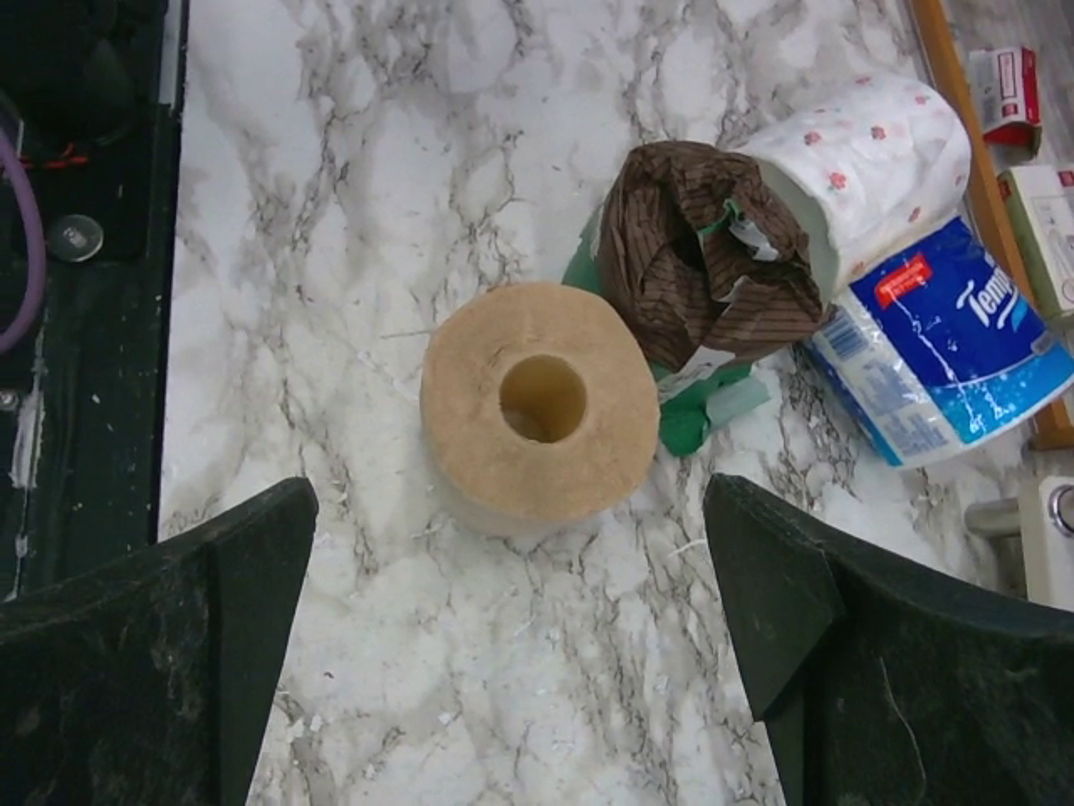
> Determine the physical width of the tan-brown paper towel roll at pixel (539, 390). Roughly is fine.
Approximately 11 cm.
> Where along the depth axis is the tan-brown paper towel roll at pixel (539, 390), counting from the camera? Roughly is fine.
Approximately 32 cm.
